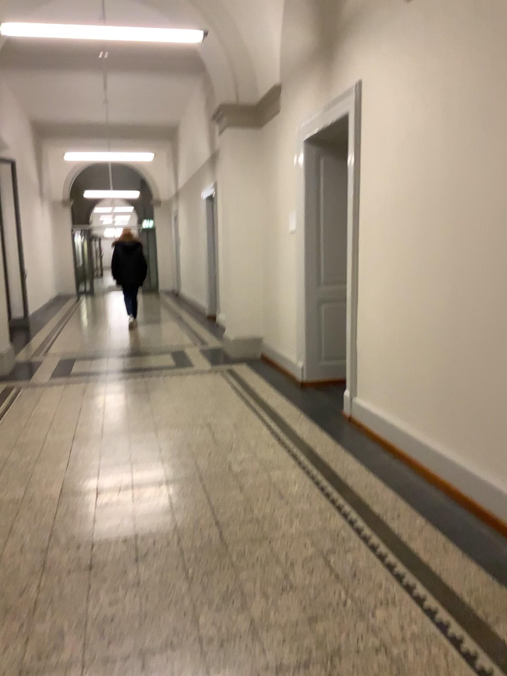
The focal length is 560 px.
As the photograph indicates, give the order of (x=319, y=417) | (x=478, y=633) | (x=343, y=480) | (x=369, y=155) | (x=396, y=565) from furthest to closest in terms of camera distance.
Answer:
(x=319, y=417) → (x=369, y=155) → (x=343, y=480) → (x=396, y=565) → (x=478, y=633)

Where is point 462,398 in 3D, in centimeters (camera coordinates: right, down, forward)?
(110, 36, 295)

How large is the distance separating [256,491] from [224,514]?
0.31m

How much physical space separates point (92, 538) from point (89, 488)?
2.05ft

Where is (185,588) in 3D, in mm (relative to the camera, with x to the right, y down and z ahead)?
(-272, 1041, 2266)

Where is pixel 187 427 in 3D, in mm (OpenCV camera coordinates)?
(-482, 721, 4172)

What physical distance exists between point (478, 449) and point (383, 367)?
3.49 ft

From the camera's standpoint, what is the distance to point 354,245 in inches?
157

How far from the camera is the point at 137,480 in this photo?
3.34m

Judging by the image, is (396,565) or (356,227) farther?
(356,227)

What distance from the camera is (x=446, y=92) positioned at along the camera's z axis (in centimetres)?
297

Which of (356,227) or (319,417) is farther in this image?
(319,417)

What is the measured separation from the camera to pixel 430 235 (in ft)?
10.4

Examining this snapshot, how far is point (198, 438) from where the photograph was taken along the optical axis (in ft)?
13.0

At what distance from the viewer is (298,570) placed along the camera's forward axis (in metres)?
2.37

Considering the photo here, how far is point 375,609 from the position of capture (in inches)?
81.9

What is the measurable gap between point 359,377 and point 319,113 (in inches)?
86.1

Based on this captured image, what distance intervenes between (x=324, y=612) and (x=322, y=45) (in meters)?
4.46

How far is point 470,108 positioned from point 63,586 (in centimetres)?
289

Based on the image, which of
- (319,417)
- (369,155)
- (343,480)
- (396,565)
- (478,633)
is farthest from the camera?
(319,417)

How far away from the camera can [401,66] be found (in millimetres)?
3422

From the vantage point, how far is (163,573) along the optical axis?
238 centimetres

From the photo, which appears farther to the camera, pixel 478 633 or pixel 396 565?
pixel 396 565
